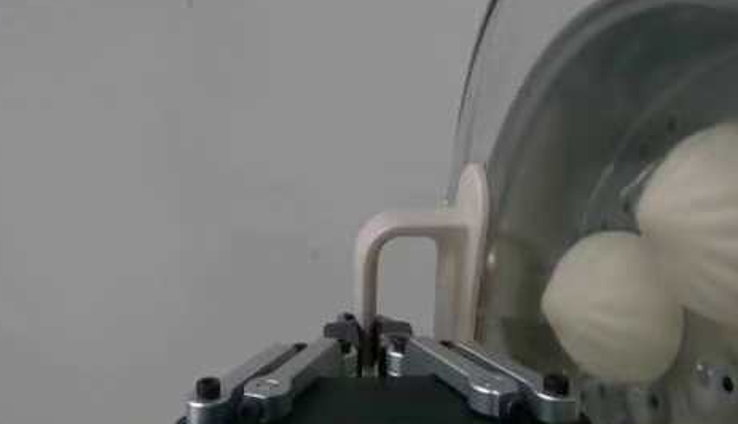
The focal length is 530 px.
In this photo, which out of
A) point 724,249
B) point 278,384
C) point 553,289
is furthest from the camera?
point 553,289

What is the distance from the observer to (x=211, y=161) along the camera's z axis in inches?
19.18

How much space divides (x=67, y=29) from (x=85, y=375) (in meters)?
0.339

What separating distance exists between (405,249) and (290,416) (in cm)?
37.5

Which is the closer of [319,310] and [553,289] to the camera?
[553,289]

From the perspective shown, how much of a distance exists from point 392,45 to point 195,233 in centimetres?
25.8

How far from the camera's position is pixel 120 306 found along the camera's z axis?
50.8 centimetres

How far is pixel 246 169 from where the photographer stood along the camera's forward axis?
0.492 metres

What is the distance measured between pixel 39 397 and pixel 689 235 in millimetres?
589

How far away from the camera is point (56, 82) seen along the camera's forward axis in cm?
46.0

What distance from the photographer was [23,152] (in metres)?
0.470

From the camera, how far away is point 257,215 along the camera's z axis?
0.502 metres

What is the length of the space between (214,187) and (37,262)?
0.191m

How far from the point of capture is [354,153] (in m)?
0.498

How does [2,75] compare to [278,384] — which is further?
[2,75]

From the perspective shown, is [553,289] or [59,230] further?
[59,230]

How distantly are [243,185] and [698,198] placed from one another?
38.2cm

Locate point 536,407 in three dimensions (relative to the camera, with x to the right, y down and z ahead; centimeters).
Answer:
(4.9, 5.8, 15.8)

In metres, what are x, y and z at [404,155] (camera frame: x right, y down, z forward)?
(0.033, -0.054, 0.503)

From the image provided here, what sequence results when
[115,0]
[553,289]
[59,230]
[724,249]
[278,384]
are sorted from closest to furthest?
[278,384] → [724,249] → [553,289] → [115,0] → [59,230]

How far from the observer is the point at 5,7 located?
44.4 cm

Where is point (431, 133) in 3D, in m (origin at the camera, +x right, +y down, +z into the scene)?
(0.058, -0.075, 0.501)

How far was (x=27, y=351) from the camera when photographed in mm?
509
